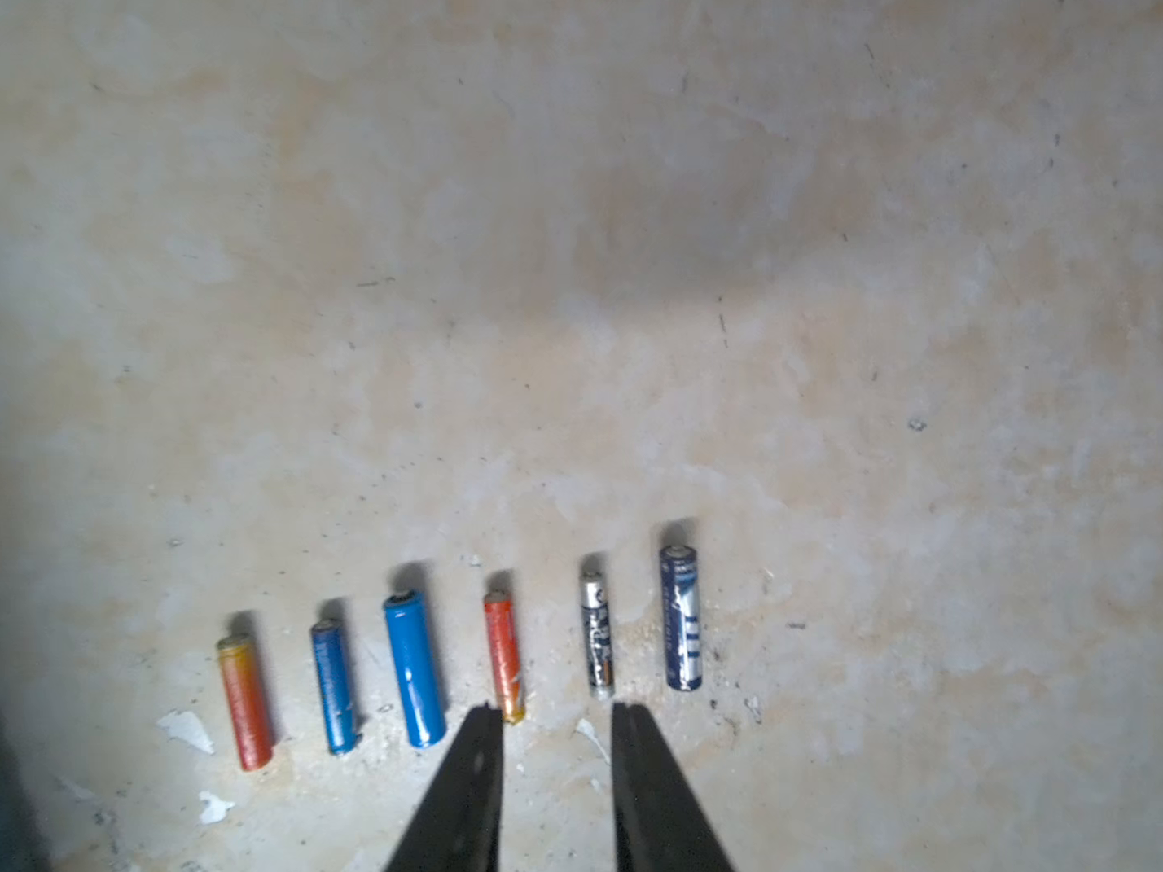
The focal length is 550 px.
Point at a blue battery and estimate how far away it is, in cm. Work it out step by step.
Location: (406, 607)
Opposite edges: (401, 593), (429, 745)
Span in the image = √((429 - 401)² + (745 - 593)²) = 155 px
Actual span ≈ 5.1 cm
Depth = focal length · actual span / span in the image = 550 · 5.1 / 155 = 18.1 cm
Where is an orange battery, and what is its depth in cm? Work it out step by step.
Location: (238, 651)
Opposite edges: (233, 635), (258, 768)
Span in the image = √((258 - 233)² + (768 - 635)²) = 135 px
Actual span ≈ 4.4 cm
Depth = focal length · actual span / span in the image = 550 · 4.4 / 135 = 17.9 cm
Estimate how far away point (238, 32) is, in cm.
17.6
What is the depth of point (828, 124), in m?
0.199
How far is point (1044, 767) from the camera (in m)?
0.233
